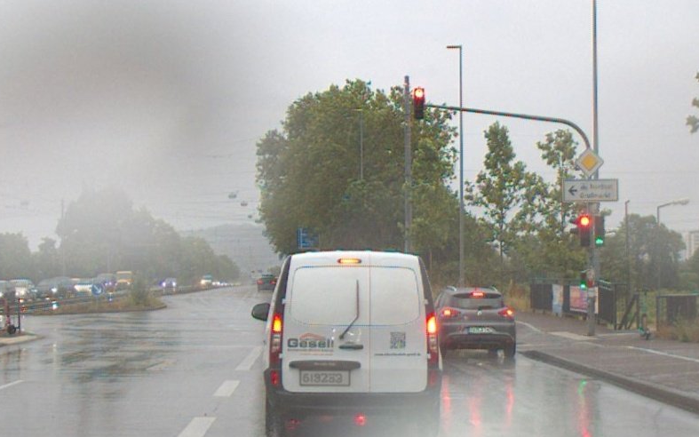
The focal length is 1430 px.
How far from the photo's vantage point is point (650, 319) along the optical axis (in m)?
36.3

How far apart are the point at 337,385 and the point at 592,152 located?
27189 millimetres

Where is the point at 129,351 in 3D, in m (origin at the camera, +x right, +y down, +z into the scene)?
(-9.89, 5.69, 64.45)

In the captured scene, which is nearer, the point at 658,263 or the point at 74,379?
the point at 658,263

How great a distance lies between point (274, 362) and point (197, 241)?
132cm

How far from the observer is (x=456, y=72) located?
1567 inches

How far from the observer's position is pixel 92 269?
6444 cm

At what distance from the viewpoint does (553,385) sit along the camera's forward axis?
3944 cm

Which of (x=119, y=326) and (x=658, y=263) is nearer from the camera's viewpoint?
(x=658, y=263)

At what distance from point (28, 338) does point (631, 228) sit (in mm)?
16690

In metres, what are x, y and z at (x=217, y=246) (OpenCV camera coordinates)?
(-1.25, 0.25, 13.62)

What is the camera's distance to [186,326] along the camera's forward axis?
44.3 ft

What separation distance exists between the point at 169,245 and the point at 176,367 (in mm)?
1113

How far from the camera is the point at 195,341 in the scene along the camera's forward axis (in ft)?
44.4

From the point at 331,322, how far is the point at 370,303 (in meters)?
0.41

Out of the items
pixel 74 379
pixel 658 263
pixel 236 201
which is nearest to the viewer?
pixel 236 201

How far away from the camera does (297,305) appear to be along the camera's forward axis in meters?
13.6

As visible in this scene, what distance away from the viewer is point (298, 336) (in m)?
13.6

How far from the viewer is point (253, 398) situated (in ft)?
44.8

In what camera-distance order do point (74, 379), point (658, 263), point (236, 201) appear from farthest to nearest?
point (74, 379) → point (658, 263) → point (236, 201)

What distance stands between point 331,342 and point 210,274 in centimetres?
130

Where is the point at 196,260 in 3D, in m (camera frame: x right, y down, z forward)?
(-1.44, 0.39, 13.60)
